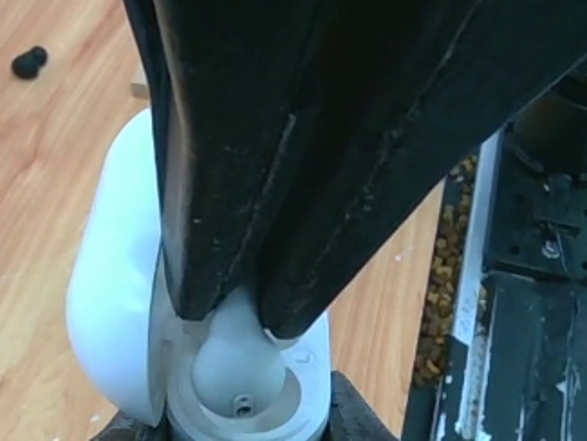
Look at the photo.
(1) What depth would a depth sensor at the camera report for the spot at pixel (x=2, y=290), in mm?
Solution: In this image, the depth of the spot at pixel (x=2, y=290) is roughly 415mm.
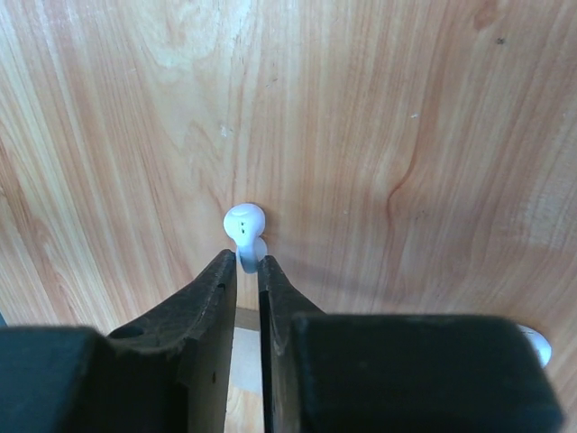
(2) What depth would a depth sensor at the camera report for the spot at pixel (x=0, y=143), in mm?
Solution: In this image, the depth of the spot at pixel (x=0, y=143) is roughly 172mm.
